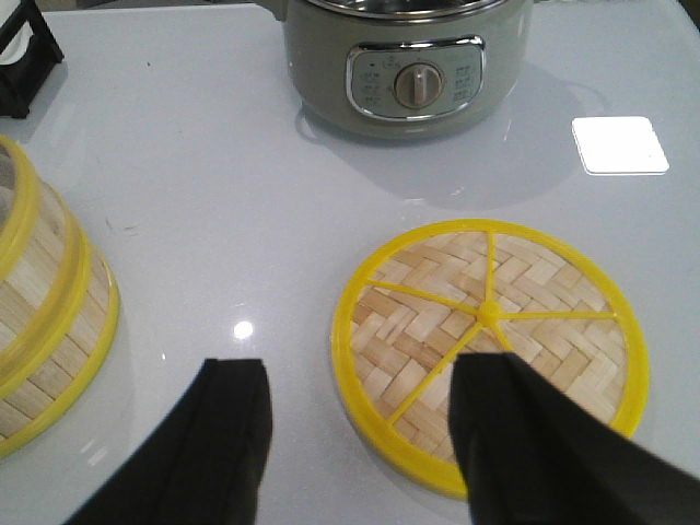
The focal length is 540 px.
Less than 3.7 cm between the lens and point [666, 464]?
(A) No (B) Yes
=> (A)
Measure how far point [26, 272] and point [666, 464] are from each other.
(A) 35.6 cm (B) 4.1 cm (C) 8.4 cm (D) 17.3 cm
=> (A)
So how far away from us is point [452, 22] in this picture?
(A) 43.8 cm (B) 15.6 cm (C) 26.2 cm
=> (A)
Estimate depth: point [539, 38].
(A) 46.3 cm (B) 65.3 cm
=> (B)
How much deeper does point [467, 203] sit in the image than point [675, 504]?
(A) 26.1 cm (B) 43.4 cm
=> (B)
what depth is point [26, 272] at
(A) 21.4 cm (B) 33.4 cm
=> (B)
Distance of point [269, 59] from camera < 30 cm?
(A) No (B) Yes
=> (A)
